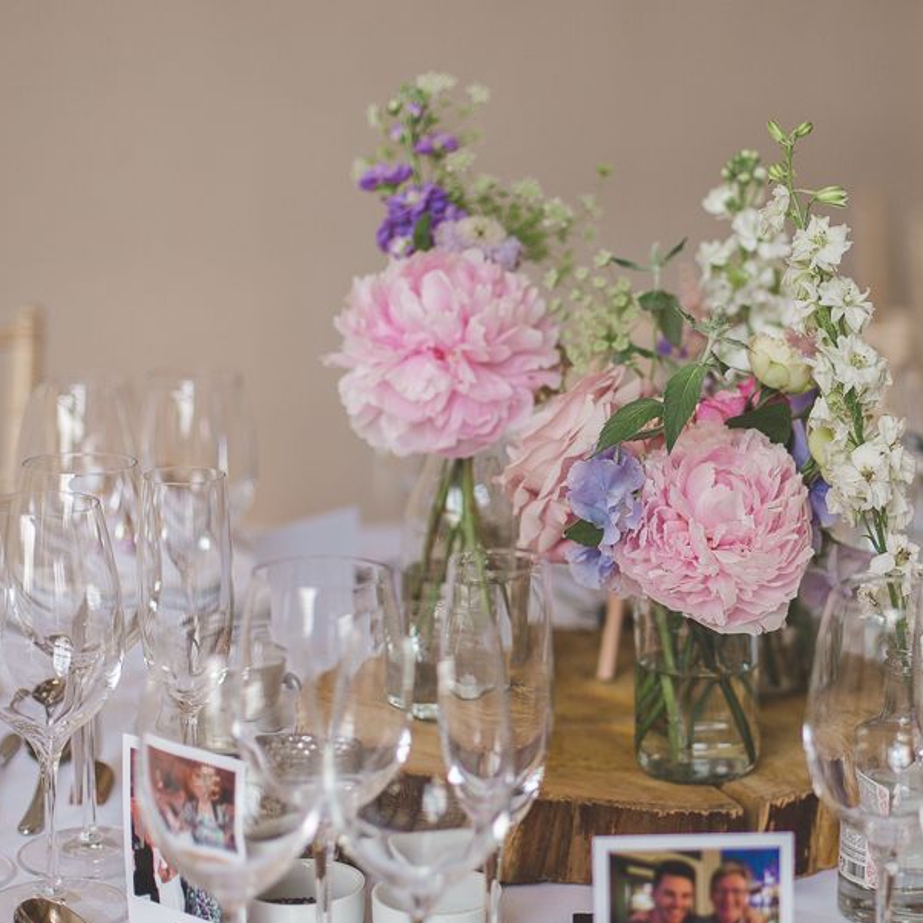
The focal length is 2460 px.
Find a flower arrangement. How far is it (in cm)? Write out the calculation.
Location: (721, 427)
Edges: (638, 739), (808, 123)
Size in the image = sqrt((808 - 638)^2 + (739 - 123)^2) = 639 px
True size ≈ 31.9 cm
Depth = focal length * true size / size in the image = 2460 * 31.9 / 639 = 122.8 cm
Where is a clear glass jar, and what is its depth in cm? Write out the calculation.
Location: (693, 698)
Edges: (672, 610), (713, 782)
Size in the image = sqrt((713 - 672)^2 + (782 - 610)^2) = 177 px
True size ≈ 9.5 cm
Depth = focal length * true size / size in the image = 2460 * 9.5 / 177 = 132.0 cm
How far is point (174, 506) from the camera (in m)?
1.236
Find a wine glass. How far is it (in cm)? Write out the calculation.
Location: (123, 535)
Edges: (83, 876), (98, 456)
Size in the image = sqrt((98 - 83)^2 + (876 - 456)^2) = 420 px
True size ≈ 23.9 cm
Depth = focal length * true size / size in the image = 2460 * 23.9 / 420 = 140.0 cm
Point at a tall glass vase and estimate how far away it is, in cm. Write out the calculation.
Location: (445, 534)
Edges: (414, 715), (476, 454)
Size in the image = sqrt((476 - 414)^2 + (715 - 454)^2) = 268 px
True size ≈ 15.6 cm
Depth = focal length * true size / size in the image = 2460 * 15.6 / 268 = 143.2 cm
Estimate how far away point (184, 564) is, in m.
1.256
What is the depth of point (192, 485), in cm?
125.0
